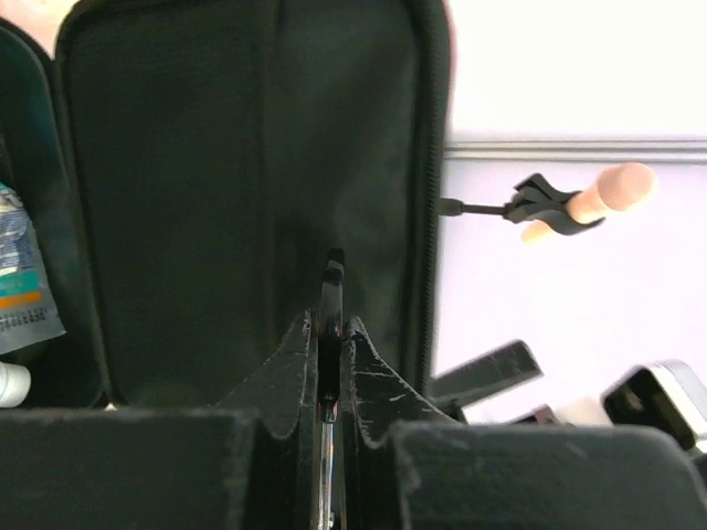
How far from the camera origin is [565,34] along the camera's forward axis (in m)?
0.57

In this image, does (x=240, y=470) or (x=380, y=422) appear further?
(x=380, y=422)

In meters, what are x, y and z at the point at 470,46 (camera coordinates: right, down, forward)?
(0.151, -0.285, 0.630)

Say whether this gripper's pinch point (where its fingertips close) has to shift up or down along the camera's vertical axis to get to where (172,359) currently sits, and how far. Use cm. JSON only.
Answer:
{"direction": "down", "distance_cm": 3.0}

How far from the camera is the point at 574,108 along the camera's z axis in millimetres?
743

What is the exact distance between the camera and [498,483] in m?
0.03

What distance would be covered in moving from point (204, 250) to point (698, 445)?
0.23 m

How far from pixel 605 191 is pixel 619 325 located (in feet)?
1.28

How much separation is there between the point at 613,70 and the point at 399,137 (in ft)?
1.95

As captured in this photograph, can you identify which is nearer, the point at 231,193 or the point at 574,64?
the point at 231,193

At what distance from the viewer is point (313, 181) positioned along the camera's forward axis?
0.18 m

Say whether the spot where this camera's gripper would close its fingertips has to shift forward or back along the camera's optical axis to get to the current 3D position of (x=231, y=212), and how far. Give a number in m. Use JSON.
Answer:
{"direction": "forward", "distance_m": 0.049}

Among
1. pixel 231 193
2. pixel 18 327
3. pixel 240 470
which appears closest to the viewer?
pixel 240 470

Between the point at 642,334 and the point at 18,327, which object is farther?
the point at 642,334

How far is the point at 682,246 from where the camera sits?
30.05 inches

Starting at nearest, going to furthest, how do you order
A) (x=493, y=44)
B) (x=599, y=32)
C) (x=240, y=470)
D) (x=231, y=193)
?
1. (x=240, y=470)
2. (x=231, y=193)
3. (x=599, y=32)
4. (x=493, y=44)

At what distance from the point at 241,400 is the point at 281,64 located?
0.13 meters

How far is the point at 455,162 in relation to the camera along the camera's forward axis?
97.5 cm

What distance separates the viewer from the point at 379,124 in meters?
0.16

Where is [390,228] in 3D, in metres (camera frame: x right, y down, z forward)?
(0.013, -0.013, 0.172)

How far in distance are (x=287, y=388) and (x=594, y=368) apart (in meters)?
0.83

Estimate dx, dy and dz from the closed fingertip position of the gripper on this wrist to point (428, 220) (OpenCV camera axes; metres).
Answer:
(0.033, -0.035, 0.016)

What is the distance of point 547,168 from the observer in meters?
0.88

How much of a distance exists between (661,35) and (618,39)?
41 millimetres

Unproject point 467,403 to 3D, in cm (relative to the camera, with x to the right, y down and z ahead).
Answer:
(6.0, 7.3, 25.5)

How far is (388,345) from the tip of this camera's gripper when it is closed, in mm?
37

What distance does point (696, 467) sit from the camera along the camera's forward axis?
21.3cm
